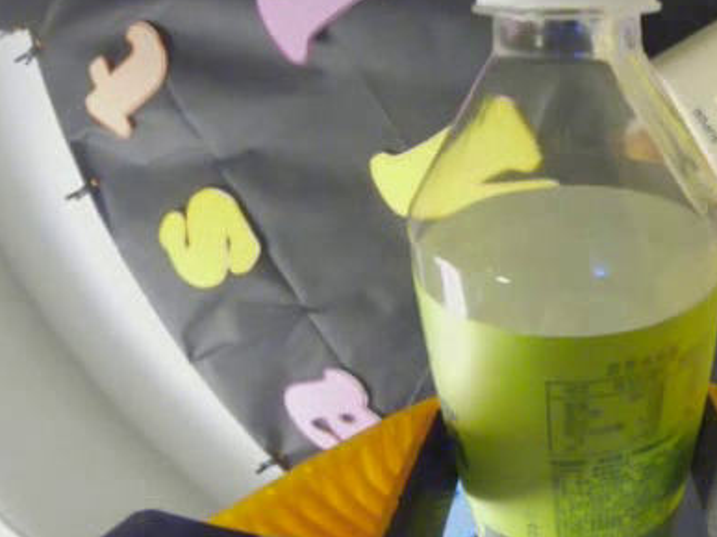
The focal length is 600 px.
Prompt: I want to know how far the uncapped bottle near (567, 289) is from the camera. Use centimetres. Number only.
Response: 9.0

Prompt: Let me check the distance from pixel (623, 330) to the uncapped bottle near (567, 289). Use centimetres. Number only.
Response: 1.2

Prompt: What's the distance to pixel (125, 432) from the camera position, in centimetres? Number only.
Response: 182.3

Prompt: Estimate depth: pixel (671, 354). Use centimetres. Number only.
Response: 9.3

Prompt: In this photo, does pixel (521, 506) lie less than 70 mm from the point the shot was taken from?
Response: Nope

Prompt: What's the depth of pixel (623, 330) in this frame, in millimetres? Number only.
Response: 90

